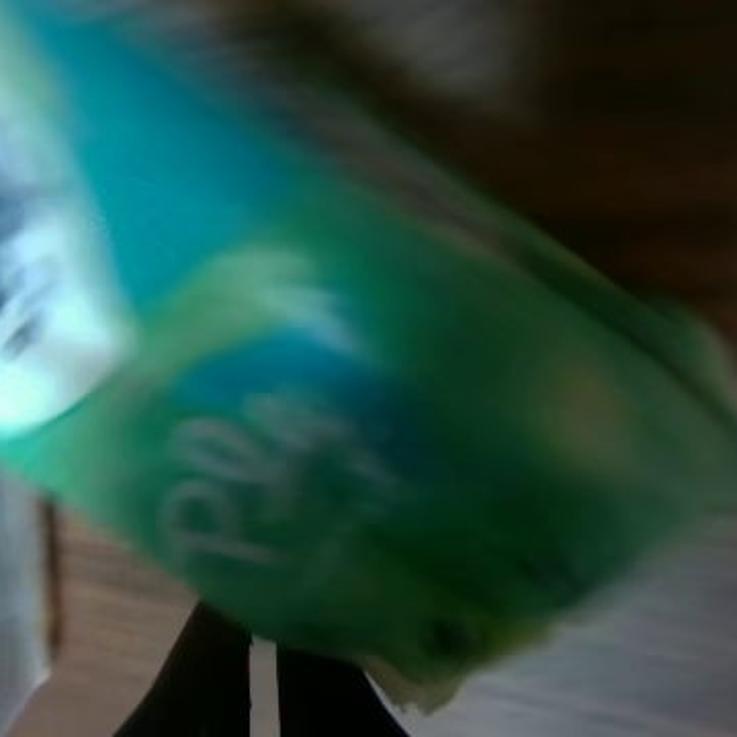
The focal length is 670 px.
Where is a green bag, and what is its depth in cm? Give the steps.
Pixel: (361, 408)
Opposite edges: (179, 573), (371, 191)
Apparent span = √((371 − 179)² + (573 − 191)²) = 428 px
Real span ≈ 4.4 cm
Depth = focal length × real span ÷ apparent span = 670 × 4.4 ÷ 428 = 6.9 cm
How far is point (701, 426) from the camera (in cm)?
7.0
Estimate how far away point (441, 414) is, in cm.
6.5
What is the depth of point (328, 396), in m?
0.063
